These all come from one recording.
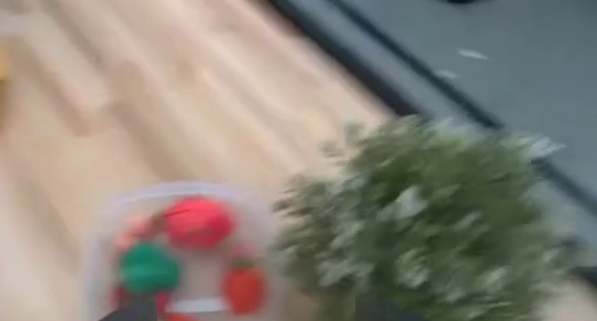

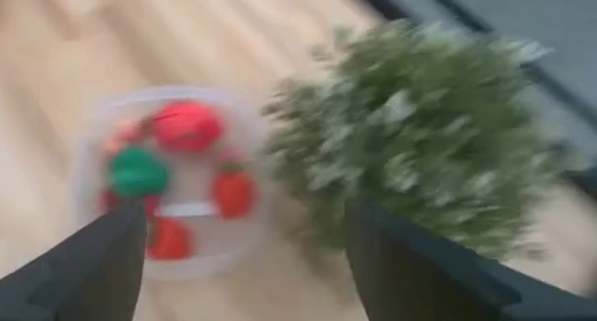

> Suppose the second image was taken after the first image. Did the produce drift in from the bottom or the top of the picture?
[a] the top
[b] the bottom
[b]
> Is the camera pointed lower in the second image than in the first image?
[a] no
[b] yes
[b]
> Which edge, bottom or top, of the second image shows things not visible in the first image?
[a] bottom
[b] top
[a]
